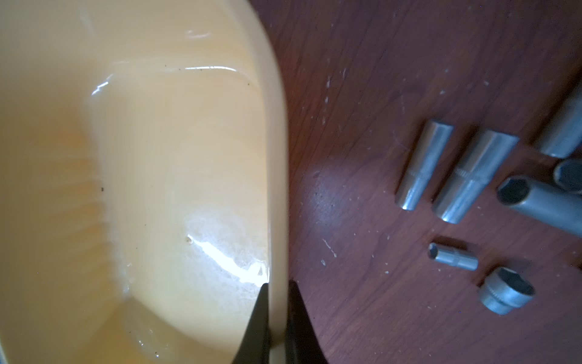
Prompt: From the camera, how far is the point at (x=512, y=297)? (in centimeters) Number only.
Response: 12.2

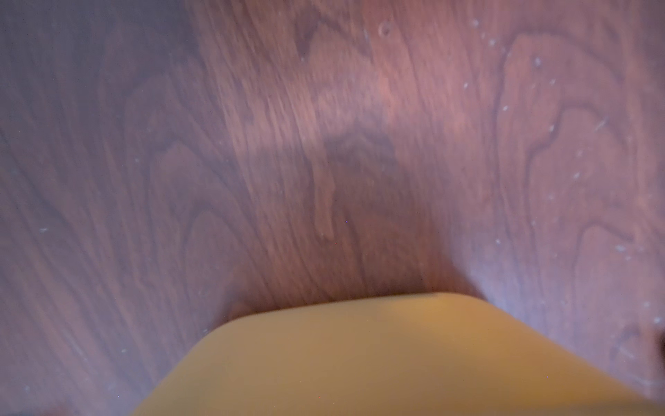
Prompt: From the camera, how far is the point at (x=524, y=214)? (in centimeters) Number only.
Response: 9.5

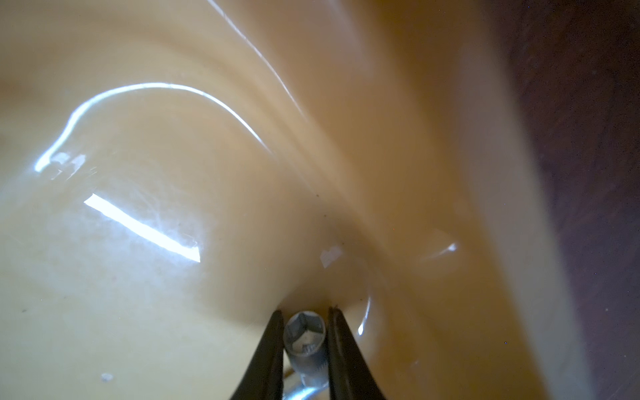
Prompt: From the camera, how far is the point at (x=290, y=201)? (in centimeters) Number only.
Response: 8.2

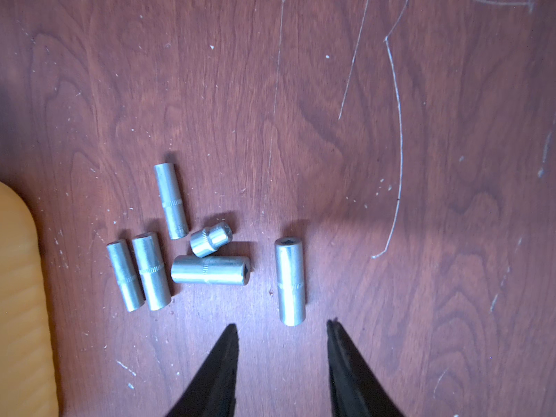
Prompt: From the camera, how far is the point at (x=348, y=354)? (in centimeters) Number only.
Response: 7.5

